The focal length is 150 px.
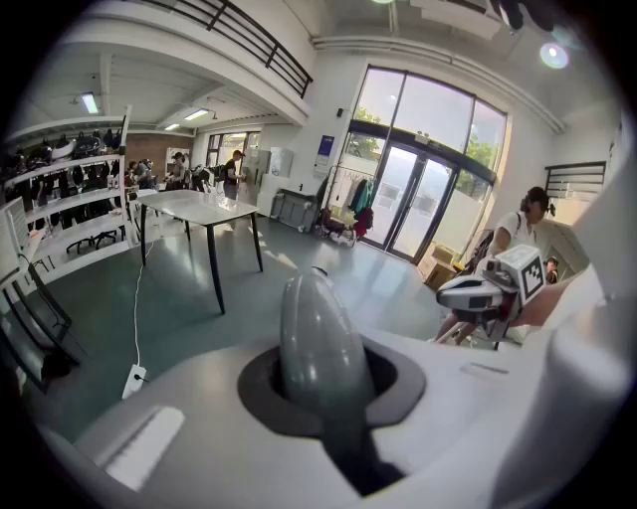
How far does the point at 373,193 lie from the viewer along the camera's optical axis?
3.070m

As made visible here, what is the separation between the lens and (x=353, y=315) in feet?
4.619

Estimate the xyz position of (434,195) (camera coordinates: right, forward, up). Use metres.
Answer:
(2.386, 2.613, 1.205)

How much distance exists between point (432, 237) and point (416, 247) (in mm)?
417

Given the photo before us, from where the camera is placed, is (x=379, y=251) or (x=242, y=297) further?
(x=379, y=251)

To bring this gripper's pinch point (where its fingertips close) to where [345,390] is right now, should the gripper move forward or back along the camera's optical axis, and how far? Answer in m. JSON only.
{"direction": "back", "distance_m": 0.052}

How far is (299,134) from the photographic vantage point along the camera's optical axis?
3.063m

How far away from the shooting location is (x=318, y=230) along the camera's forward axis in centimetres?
337.3

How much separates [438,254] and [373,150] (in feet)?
8.522

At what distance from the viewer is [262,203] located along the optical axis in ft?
11.319

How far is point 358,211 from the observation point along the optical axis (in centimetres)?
286.0

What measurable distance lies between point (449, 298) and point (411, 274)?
2.914 m

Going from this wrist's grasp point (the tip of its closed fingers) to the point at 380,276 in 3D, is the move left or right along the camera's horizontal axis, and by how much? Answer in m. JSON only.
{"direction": "right", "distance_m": 0.932}

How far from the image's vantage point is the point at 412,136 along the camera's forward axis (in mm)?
2381

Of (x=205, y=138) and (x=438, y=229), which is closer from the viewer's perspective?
(x=438, y=229)

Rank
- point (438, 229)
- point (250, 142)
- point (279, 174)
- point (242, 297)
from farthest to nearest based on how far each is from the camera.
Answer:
1. point (250, 142)
2. point (279, 174)
3. point (438, 229)
4. point (242, 297)

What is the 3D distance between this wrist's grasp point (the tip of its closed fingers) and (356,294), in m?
1.718

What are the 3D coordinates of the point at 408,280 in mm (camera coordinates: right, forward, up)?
(1522, 2379, -499)

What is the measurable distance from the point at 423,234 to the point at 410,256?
0.599m

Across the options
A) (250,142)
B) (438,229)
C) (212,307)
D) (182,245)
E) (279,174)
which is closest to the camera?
(212,307)

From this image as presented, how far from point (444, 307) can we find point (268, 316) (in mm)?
2482

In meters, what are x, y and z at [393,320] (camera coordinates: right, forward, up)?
(0.782, 1.449, -0.741)

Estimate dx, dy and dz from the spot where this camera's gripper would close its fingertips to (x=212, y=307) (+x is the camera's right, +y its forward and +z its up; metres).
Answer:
(-0.908, 0.934, -0.407)

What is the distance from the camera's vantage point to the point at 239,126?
11.939 ft

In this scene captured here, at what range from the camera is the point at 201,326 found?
34.17 inches

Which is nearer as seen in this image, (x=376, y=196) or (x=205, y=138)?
(x=376, y=196)

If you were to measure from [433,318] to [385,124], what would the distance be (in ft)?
12.322
